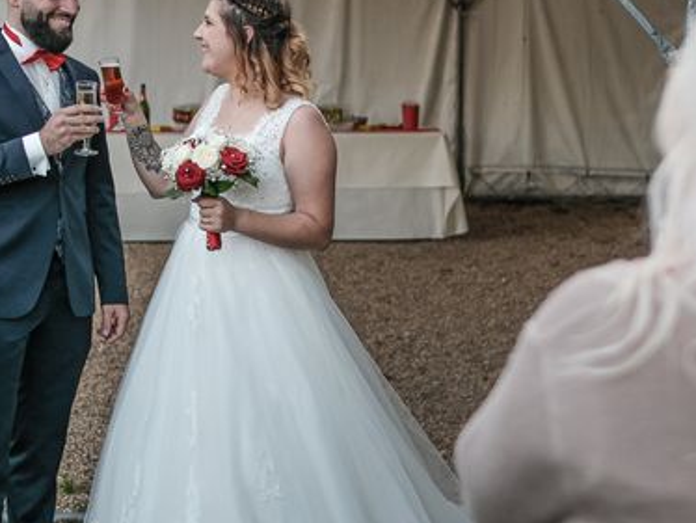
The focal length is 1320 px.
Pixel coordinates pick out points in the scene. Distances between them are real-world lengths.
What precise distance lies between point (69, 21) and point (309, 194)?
83 cm

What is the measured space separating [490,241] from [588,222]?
121 cm

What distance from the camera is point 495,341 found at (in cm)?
763

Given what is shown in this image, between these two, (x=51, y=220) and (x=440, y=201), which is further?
(x=440, y=201)

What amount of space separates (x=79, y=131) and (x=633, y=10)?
93.7 inches

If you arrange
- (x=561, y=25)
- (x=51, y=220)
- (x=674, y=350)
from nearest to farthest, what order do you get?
(x=674, y=350) < (x=51, y=220) < (x=561, y=25)

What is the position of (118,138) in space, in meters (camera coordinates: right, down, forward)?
(-1.71, -0.92, 9.98)

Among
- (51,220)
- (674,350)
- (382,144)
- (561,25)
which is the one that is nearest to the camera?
(674,350)

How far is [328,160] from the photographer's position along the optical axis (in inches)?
155

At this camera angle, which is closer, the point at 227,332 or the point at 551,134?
the point at 227,332

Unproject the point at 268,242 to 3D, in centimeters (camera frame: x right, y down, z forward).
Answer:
(-23, -5, 388)

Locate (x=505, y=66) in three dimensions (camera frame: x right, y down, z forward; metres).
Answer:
(1.42, -1.76, 11.82)

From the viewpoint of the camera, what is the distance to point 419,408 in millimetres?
6414

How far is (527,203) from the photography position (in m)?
11.9

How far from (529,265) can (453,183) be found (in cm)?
109

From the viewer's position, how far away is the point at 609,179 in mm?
12133

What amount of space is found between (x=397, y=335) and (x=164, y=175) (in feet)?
13.2

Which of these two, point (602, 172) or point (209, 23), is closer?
point (209, 23)

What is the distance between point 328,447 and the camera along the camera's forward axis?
3826mm

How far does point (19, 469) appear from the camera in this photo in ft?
13.1

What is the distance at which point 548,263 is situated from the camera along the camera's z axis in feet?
31.2

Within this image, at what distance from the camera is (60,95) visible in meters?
3.81

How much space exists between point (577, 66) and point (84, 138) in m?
8.95
